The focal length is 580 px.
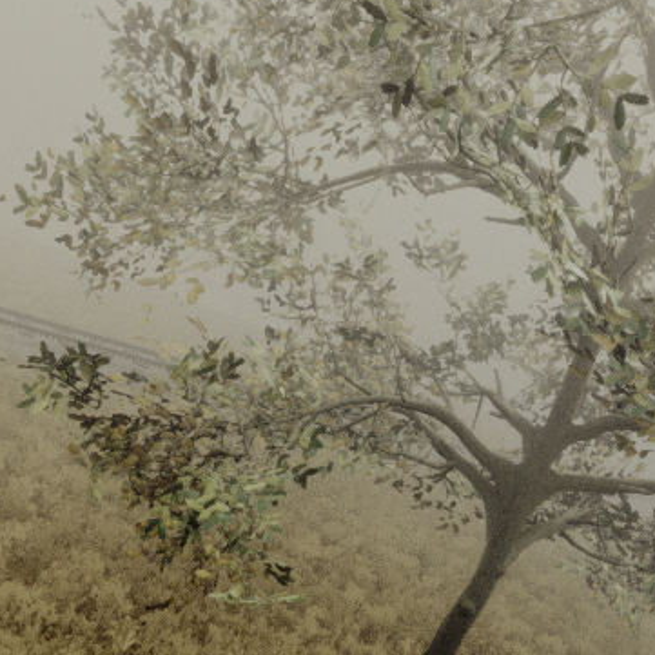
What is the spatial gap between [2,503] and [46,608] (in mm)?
3387

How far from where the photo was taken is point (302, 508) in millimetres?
12762

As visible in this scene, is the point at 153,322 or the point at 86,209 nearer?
the point at 86,209

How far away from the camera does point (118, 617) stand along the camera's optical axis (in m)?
7.76

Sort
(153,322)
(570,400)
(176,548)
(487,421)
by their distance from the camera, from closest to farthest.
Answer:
(176,548)
(570,400)
(153,322)
(487,421)

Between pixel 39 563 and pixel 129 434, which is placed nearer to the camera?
pixel 129 434

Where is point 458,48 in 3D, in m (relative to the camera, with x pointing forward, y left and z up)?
(4.32, -0.95, 1.89)

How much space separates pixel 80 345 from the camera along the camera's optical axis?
6588 millimetres

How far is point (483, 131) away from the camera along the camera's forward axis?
555cm

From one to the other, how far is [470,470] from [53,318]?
1882 cm

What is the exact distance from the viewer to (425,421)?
9816 millimetres

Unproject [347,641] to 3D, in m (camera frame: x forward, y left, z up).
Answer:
(8.49, -0.31, -4.96)

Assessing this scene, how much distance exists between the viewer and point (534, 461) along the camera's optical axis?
8.15 meters

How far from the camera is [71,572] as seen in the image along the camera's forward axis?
8.16 m

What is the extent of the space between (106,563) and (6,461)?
369 cm

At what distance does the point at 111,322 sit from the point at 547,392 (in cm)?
1998

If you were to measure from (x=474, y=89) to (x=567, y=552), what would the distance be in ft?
51.1

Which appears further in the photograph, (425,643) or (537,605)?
(537,605)

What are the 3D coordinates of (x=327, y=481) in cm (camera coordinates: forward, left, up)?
(1488, -5, -412)

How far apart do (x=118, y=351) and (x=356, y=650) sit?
1406cm

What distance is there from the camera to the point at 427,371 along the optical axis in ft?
37.7

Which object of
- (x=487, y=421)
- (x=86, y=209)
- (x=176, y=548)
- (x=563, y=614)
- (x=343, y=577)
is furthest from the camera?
(x=487, y=421)
